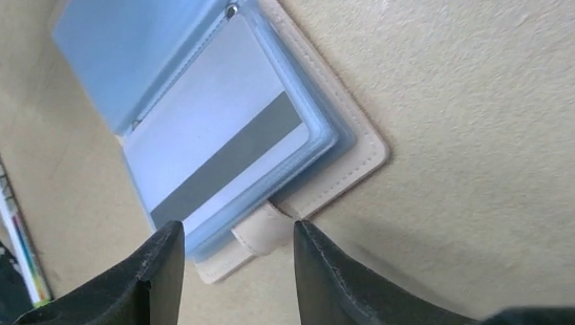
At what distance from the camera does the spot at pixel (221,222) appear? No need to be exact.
17 cm
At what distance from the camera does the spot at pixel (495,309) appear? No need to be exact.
15 cm
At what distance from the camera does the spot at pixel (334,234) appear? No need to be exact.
17 cm
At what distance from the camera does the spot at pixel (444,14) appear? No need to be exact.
14 cm
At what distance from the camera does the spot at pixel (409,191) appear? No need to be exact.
15 cm
